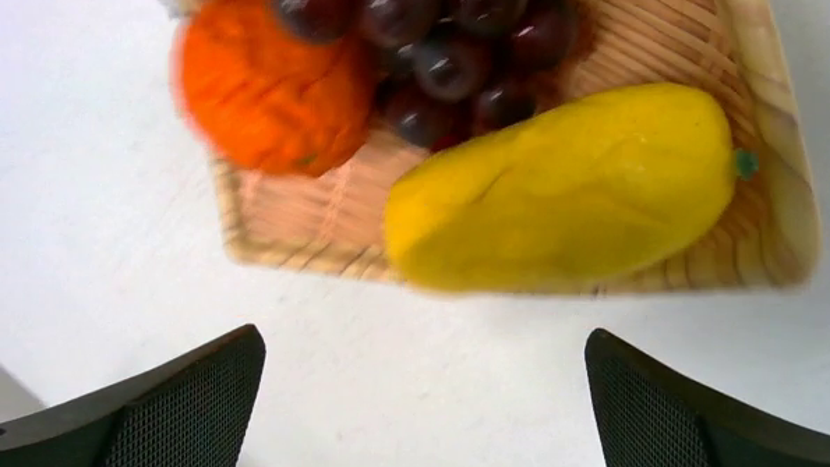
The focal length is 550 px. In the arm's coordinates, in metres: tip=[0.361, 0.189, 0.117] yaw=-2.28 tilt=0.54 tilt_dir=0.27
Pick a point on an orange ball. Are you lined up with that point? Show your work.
Orange ball: at (264, 91)
Spot straight below the gripper: (478, 273)
Error right in the image ≈ -0.068 m
Error up in the image ≈ 0.052 m
Image right, in the arm's axes = (cos(yaw), sin(yaw)) = (cos(-2.28), sin(-2.28)) = (-0.651, -0.759)
Image up, in the arm's axes = (-sin(yaw), cos(yaw)) = (0.759, -0.651)
Move = error right × image right + error up × image up = -0.068 × (-0.651, -0.759) + 0.052 × (0.759, -0.651) = (0.084, 0.018) m
Target = tip + move = (0.361, 0.189) + (0.084, 0.018) = (0.445, 0.207) m
Distance to move = √(0.084² + 0.018²) = 0.086 m
Lined up (within 0.02 m)? 0.086 ≥ 0.02, so no
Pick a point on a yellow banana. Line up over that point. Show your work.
Yellow banana: at (565, 187)
Spot straight below the gripper: (478, 273)
Error right in the image ≈ 0.024 m
Error up in the image ≈ 0.035 m
Image right, in the arm's axes = (cos(yaw), sin(yaw)) = (cos(-2.28), sin(-2.28)) = (-0.651, -0.759)
Image up, in the arm's axes = (-sin(yaw), cos(yaw)) = (0.759, -0.651)
Move = error right × image right + error up × image up = 0.024 × (-0.651, -0.759) + 0.035 × (0.759, -0.651) = (0.011, -0.041) m
Target = tip + move = (0.361, 0.189) + (0.011, -0.041) = (0.372, 0.148) m
Distance to move = √(0.011² + (-0.041)²) = 0.042 m
Lined up already (within 0.02 m)? 0.042 ≥ 0.02, so no
